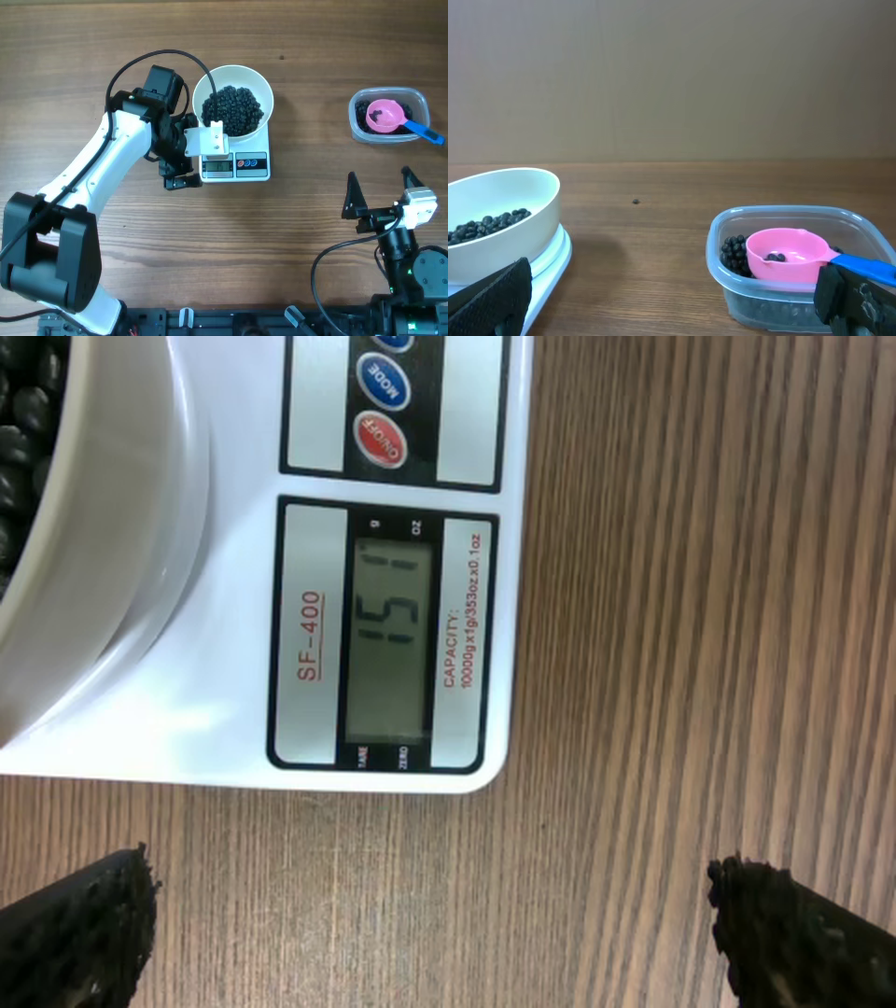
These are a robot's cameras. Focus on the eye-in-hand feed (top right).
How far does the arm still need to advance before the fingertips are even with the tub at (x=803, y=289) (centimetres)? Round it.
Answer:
10 cm
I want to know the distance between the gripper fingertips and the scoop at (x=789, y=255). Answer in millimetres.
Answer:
246 mm
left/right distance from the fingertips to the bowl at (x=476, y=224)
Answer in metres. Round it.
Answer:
0.25 m to the left
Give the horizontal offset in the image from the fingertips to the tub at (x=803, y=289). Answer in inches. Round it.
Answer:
4 in to the right
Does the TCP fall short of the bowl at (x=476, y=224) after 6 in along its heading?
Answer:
yep
